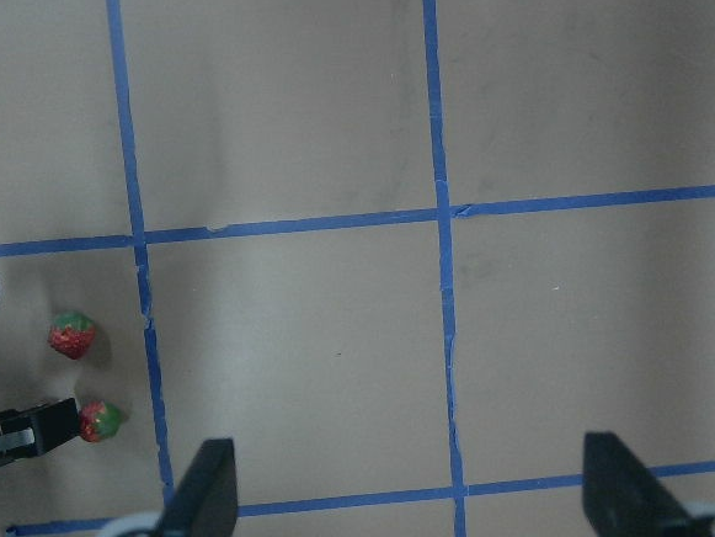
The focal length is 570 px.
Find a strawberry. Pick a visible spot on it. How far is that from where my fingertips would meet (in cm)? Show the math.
Where the fingertips would meet: pixel (405, 449), depth: about 16.0 cm
Strawberry: pixel (71, 334), depth: about 43.0 cm
Forward = object depth - fingertip depth = 43.0 - 16.0 = 27.0 cm
Right of the fingertips: about -23.1 cm
Down from the fingertips: about 1.1 cm
Distance = sqrt(forward^2 + right^2 + down^2) = sqrt(27.0^2 + (-23.1)^2 + 1.1^2) = 35.6 cm
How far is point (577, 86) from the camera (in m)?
0.452
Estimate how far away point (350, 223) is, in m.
0.458
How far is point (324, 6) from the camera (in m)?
0.438
